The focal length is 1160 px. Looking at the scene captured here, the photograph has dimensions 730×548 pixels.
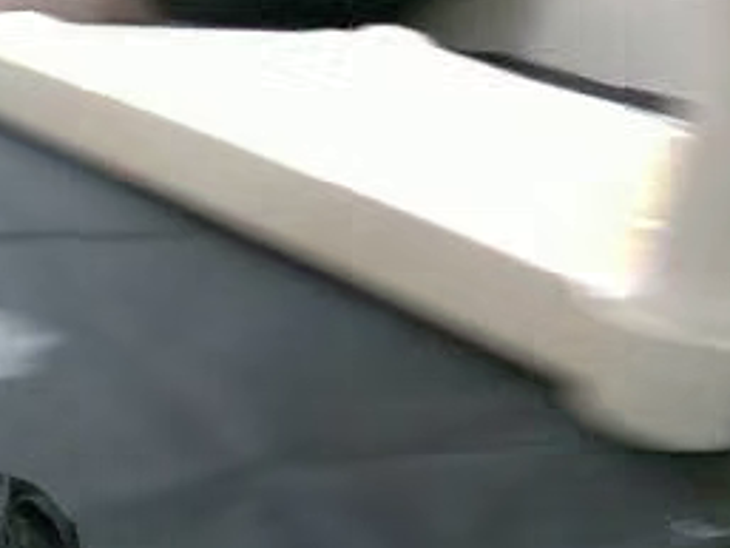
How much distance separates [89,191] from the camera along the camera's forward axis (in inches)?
19.65

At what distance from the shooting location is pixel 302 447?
298 mm

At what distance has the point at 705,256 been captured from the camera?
0.33 metres

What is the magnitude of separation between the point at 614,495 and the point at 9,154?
13.69 inches

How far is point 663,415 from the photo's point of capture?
0.33 m

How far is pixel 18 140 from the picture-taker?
0.56 metres

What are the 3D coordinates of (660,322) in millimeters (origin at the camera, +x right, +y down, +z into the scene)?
(85, 14, 331)

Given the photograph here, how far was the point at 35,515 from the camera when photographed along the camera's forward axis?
0.10m

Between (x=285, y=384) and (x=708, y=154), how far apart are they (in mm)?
135

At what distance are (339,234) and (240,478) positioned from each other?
0.587 feet

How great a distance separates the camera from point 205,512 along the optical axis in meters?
0.26

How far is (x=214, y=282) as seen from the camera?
0.42 meters

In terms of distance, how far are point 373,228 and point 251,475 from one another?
0.17 m

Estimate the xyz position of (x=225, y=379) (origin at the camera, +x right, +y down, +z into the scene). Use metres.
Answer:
(-0.041, 0.031, 0.335)

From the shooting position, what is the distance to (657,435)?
0.33 meters

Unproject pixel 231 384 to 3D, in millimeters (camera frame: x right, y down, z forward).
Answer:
(-39, 32, 333)
